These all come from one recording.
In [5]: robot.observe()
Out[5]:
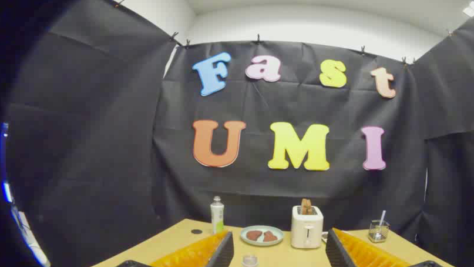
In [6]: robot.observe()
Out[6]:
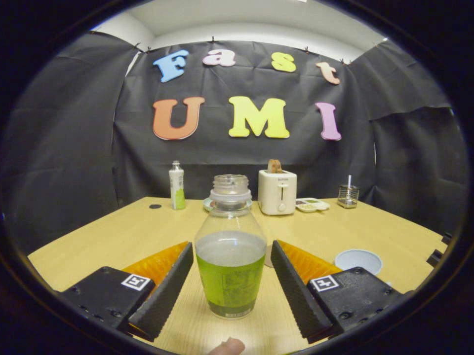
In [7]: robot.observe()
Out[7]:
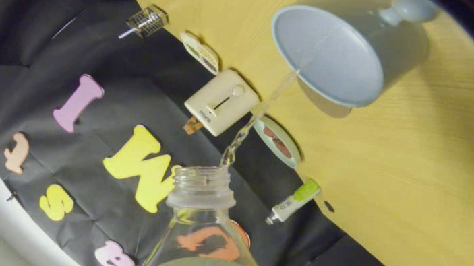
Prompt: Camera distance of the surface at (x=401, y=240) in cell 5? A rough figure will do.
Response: Roughly 45 cm.

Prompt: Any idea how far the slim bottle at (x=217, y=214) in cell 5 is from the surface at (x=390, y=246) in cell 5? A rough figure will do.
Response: Roughly 78 cm.

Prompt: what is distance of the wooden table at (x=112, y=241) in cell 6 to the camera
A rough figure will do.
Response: Roughly 27 cm.

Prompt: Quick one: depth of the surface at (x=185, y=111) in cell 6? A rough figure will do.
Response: Roughly 79 cm.

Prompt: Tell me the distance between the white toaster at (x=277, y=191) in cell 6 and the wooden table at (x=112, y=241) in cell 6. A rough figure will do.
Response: Roughly 52 cm.

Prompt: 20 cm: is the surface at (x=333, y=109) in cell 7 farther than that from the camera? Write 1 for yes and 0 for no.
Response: 1

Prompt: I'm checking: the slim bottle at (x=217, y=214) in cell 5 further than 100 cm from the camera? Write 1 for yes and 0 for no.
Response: 0

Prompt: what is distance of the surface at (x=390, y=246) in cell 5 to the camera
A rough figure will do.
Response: Roughly 43 cm.

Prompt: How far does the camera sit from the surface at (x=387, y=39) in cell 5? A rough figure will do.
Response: Roughly 105 cm.

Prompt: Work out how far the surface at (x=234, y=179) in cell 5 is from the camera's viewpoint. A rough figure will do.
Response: Roughly 100 cm.

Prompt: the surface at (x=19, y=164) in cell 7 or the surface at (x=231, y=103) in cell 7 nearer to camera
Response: The surface at (x=231, y=103) in cell 7.

